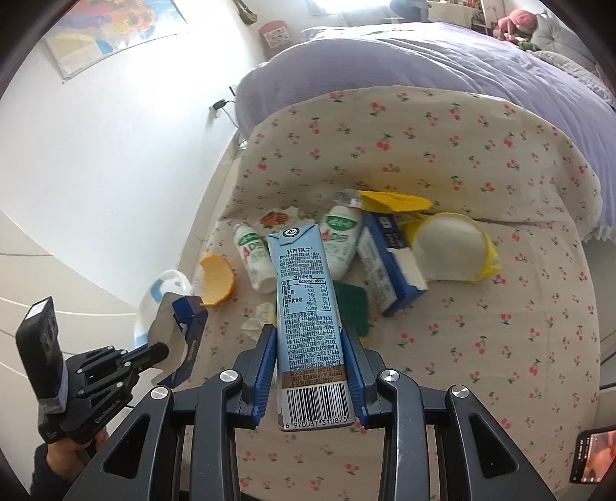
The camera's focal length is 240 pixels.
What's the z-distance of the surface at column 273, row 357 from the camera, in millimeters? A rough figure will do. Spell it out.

One hundred three millimetres

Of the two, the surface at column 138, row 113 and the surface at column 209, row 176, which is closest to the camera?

The surface at column 138, row 113

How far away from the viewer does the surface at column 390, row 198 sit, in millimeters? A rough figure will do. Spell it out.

One hundred sixty-four millimetres

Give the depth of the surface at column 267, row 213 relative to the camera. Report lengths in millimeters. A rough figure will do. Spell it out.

Three hundred fifty-one millimetres

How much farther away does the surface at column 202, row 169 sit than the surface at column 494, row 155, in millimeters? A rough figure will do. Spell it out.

Seven hundred ninety-four millimetres

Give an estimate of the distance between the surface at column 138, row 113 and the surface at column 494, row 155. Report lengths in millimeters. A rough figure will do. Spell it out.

One thousand sixty-one millimetres

